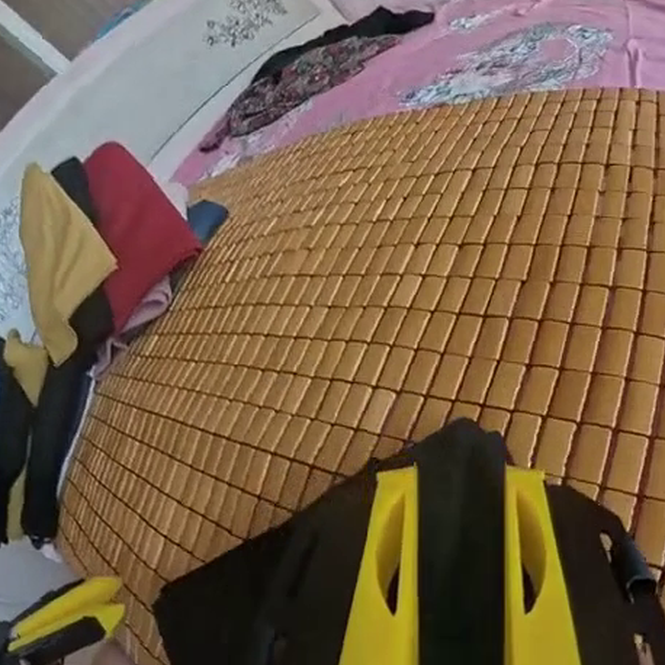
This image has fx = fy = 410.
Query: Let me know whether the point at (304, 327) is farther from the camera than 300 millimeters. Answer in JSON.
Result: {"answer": true}
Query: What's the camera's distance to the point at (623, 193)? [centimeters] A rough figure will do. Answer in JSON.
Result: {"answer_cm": 31}
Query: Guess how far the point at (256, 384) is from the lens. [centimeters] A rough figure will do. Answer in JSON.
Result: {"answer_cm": 43}
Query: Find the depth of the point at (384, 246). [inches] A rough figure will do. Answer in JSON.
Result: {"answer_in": 17}
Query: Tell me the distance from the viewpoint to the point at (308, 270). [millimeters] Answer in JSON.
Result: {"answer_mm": 484}
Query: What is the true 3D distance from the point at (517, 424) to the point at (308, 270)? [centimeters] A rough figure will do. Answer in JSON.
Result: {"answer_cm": 31}
